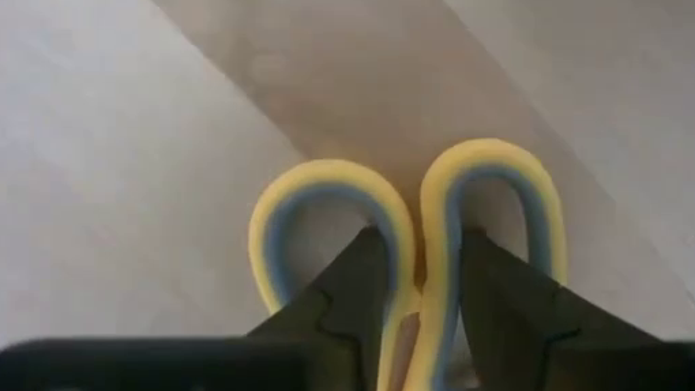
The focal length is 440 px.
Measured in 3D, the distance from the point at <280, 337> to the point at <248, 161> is 54 mm.
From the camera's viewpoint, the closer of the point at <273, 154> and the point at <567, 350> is the point at <567, 350>.
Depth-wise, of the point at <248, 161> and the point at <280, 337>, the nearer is the point at <280, 337>.
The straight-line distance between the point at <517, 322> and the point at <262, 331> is 38 mm.
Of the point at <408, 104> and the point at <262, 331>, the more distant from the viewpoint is the point at <408, 104>.
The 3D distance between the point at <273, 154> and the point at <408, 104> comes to 34 mm.
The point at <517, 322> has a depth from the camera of 67 mm.
